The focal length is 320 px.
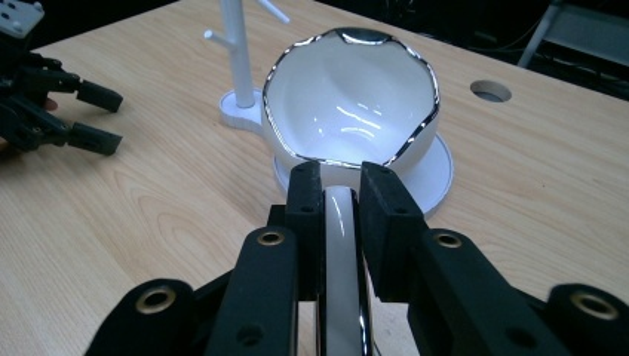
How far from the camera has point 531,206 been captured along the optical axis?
0.930ft

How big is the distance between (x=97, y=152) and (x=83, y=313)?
0.157m

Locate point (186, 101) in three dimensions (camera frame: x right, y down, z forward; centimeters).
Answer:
(-15.2, -9.0, 38.2)

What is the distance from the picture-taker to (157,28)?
0.511 meters

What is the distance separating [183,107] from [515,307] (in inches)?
15.20

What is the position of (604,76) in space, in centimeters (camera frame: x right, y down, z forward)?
(146.5, -51.1, 161.7)

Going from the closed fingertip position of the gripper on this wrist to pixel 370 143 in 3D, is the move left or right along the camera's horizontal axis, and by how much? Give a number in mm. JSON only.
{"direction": "right", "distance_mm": 39}

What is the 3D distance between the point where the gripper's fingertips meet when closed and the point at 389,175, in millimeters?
23

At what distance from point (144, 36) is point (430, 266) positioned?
56.7 cm

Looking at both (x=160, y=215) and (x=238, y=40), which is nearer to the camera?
(x=160, y=215)

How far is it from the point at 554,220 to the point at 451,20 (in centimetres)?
175.6

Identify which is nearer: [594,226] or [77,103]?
[594,226]

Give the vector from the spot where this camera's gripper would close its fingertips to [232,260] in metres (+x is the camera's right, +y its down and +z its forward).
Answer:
(-0.071, 0.057, 0.134)

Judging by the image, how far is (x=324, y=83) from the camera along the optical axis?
299 millimetres

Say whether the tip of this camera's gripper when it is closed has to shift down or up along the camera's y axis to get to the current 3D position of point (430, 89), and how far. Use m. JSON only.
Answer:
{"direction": "up", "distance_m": 0.072}

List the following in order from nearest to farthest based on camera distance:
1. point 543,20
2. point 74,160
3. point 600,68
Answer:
point 74,160, point 543,20, point 600,68

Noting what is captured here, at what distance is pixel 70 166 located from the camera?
310 mm

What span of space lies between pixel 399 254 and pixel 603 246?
283mm

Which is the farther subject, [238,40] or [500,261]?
[238,40]

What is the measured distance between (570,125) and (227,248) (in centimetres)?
39.0

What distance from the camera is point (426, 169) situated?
29.3cm

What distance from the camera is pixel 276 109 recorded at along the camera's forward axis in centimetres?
26.3

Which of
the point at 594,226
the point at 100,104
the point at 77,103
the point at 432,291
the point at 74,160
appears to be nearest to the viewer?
the point at 432,291

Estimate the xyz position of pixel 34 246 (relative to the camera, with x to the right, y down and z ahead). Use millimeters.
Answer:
(-221, 55, 253)

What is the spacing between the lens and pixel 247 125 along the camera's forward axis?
343mm

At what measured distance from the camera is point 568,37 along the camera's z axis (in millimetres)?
1329

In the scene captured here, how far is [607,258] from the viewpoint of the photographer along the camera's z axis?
0.251 m
